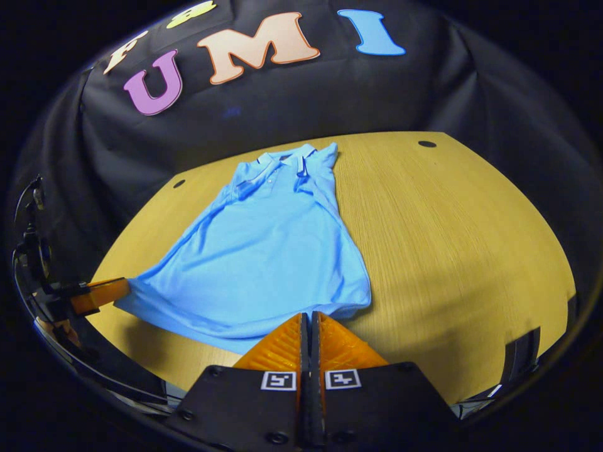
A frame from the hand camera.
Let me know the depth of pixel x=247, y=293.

Approximately 0.242 metres.

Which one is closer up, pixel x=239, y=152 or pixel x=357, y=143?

Pixel x=357, y=143.

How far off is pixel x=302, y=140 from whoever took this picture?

Approximately 0.633 metres.

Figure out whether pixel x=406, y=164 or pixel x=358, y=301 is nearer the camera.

Pixel x=358, y=301.

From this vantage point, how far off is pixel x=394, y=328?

Approximately 0.164 metres.

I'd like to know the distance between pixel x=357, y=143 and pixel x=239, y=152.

Approximately 0.421 metres.

